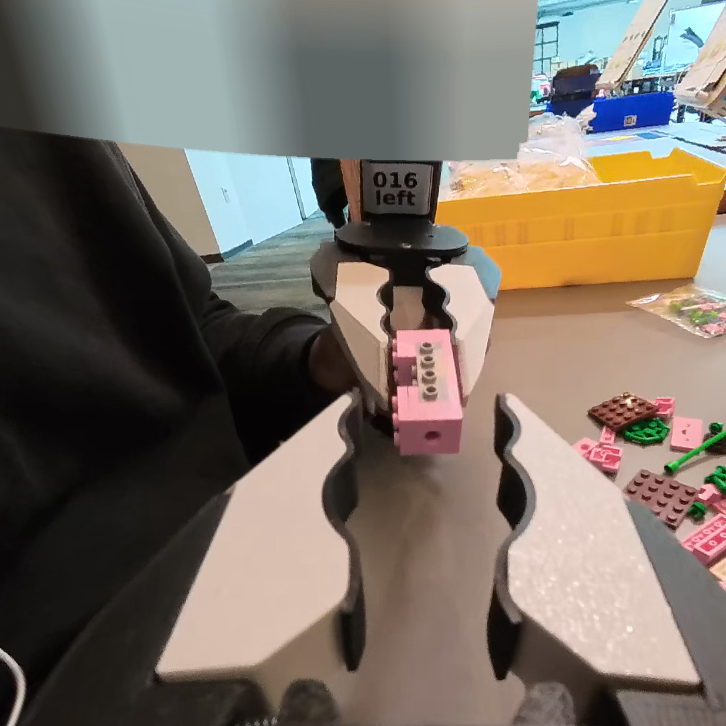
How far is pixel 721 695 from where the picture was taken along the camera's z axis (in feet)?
0.157

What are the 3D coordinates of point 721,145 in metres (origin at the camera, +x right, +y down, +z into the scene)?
(0.822, -0.491, 1.054)

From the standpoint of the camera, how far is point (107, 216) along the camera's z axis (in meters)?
0.308

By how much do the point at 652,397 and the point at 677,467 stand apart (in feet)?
0.273

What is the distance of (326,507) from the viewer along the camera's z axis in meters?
0.089

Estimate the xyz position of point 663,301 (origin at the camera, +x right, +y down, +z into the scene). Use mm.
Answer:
(281, -57, 414)

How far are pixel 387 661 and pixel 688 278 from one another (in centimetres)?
50.5

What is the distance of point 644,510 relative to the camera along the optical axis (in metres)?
0.079

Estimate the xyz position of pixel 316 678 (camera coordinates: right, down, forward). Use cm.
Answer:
(-0.7, 4.7, 6.6)

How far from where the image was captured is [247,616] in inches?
2.66

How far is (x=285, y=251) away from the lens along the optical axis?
14.566 ft

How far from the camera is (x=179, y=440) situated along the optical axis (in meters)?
0.310

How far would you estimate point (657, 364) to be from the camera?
34.2cm

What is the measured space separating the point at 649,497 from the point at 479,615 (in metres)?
0.112

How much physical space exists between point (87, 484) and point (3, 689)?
9.5 centimetres

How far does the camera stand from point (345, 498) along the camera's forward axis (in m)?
0.102
